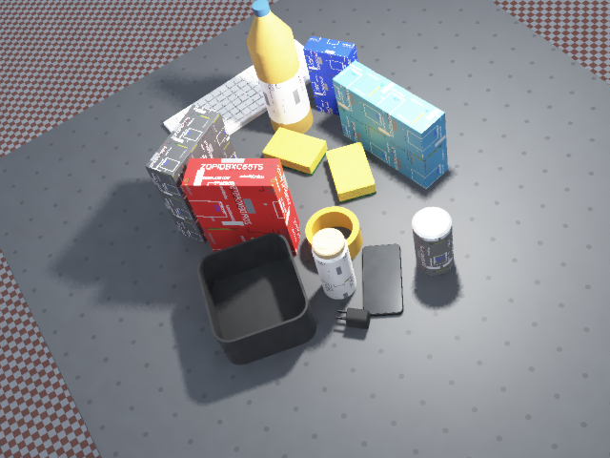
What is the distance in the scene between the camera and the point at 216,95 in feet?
5.78

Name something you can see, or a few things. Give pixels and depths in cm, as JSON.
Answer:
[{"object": "sponge", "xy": [351, 173], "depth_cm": 154.6}, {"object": "jar", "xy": [334, 263], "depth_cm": 132.9}, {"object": "bin", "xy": [255, 299], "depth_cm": 145.6}, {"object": "phone", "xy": [382, 280], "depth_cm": 142.6}]

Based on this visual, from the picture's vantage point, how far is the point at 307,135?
1625mm

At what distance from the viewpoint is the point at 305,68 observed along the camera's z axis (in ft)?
5.78

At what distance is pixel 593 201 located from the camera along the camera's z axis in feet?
4.76

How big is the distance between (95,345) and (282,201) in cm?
43.7

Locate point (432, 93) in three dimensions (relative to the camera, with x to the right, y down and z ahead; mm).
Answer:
(265, -283, 1674)

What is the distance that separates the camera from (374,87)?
148.9 cm

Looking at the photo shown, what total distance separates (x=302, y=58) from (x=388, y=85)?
0.36 m

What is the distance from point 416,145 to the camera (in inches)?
56.99

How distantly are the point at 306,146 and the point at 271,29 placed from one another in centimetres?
25.3

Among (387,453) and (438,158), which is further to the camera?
(438,158)

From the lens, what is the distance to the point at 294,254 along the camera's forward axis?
149.7cm

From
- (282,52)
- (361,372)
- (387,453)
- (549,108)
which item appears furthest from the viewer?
(549,108)

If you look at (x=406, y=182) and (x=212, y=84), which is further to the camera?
(x=212, y=84)

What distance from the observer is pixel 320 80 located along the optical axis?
1617mm

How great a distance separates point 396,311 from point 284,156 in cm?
41.2

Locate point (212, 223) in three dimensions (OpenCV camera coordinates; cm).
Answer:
(-16.8, -0.9, 145.3)
